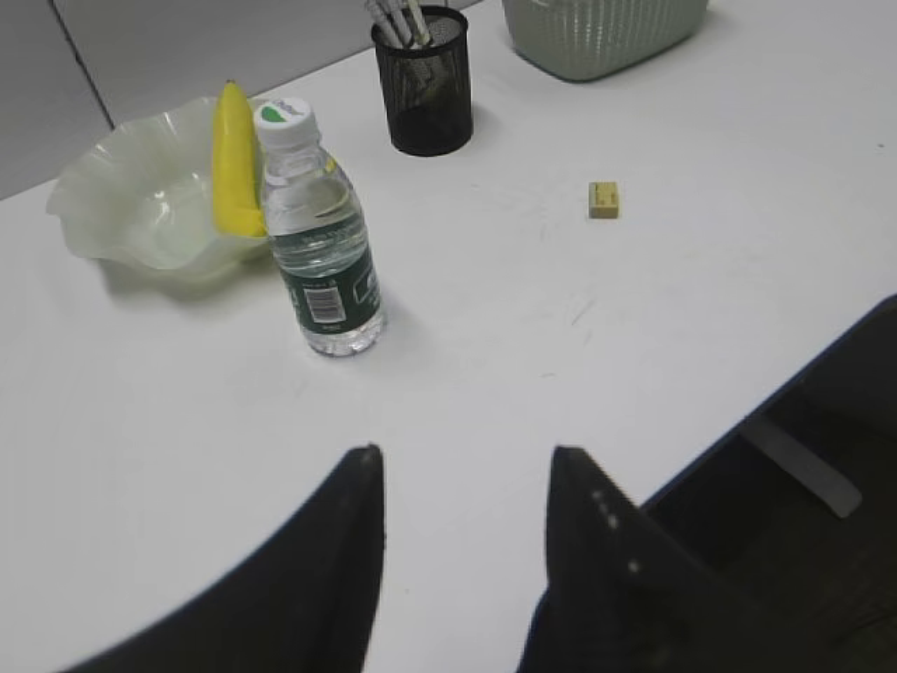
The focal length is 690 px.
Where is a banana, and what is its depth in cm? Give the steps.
Pixel: (234, 202)
Edges: (213, 161), (254, 157)
Size in pixels = sqrt((254 - 213)^2 + (161 - 157)^2) = 41 px
Physical size: about 3.3 cm
Depth = focal length * physical size / size in pixels = 690 * 3.3 / 41 = 55.5 cm
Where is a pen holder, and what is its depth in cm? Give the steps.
Pixel: (425, 83)
Edges: (383, 89), (468, 74)
Size in pixels = sqrt((468 - 383)^2 + (89 - 74)^2) = 86 px
Physical size: about 7.4 cm
Depth = focal length * physical size / size in pixels = 690 * 7.4 / 86 = 59.4 cm
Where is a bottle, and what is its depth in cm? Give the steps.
Pixel: (316, 227)
Edges: (269, 236), (361, 217)
Size in pixels = sqrt((361 - 269)^2 + (236 - 217)^2) = 94 px
Physical size: about 5.4 cm
Depth = focal length * physical size / size in pixels = 690 * 5.4 / 94 = 39.6 cm
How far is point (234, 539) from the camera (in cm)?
38.3
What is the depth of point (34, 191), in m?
0.640
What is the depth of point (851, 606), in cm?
99.3
